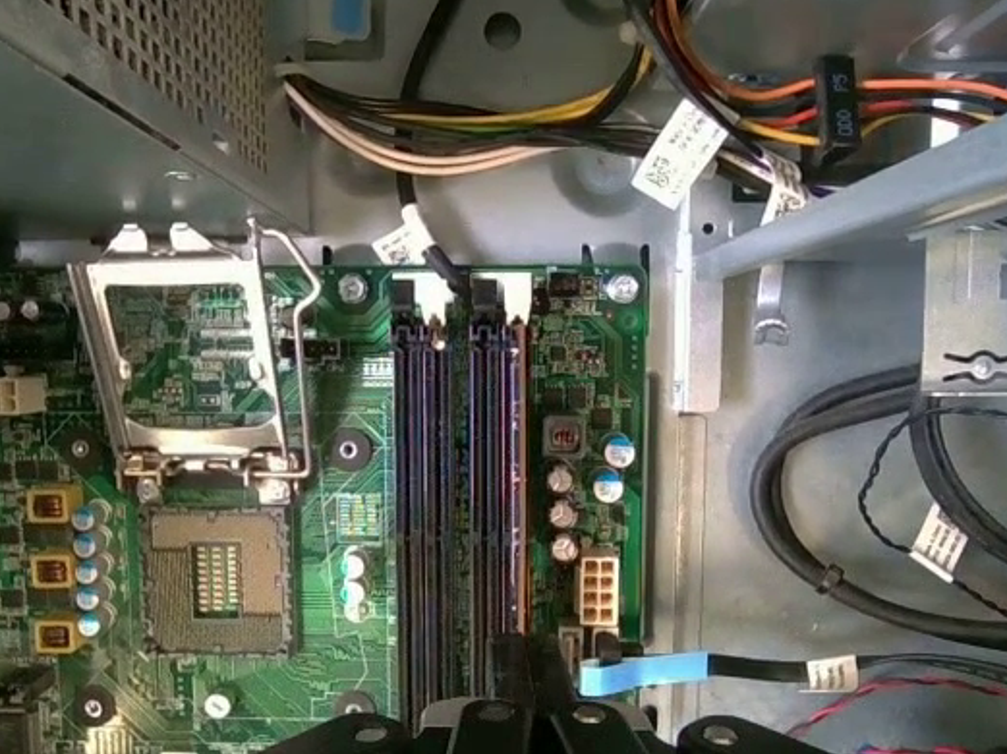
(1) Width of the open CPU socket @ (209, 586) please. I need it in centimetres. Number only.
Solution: 4.1
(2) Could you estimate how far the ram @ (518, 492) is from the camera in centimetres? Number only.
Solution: 19.3
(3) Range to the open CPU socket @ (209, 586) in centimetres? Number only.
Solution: 21.3
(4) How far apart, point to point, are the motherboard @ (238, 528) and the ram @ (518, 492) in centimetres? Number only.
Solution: 7.9
